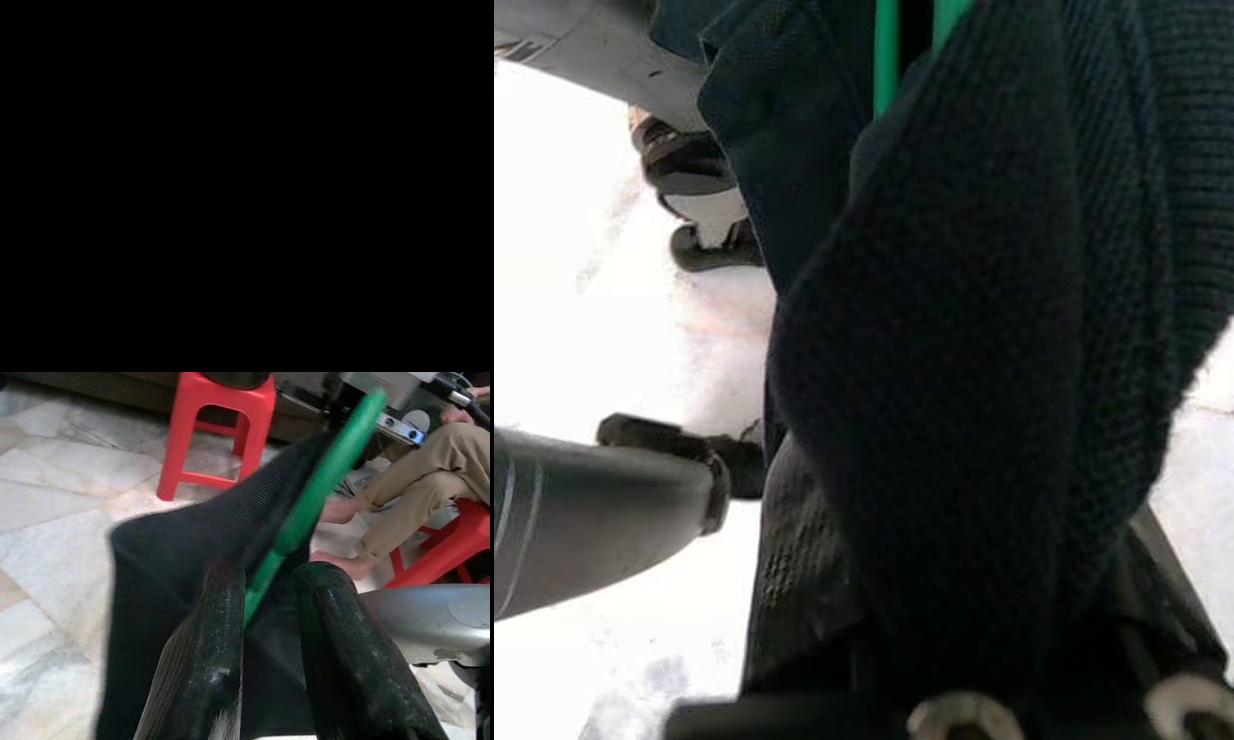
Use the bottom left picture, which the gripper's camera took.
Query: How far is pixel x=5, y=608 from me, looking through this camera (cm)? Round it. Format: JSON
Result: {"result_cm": 72}
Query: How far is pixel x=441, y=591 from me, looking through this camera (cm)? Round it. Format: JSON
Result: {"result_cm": 30}
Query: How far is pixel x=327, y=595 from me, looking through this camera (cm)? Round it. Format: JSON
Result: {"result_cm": 7}
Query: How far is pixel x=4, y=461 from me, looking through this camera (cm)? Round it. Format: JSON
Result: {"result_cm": 92}
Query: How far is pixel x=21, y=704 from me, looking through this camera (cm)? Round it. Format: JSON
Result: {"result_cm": 64}
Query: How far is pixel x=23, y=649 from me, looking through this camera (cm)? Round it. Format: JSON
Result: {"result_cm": 69}
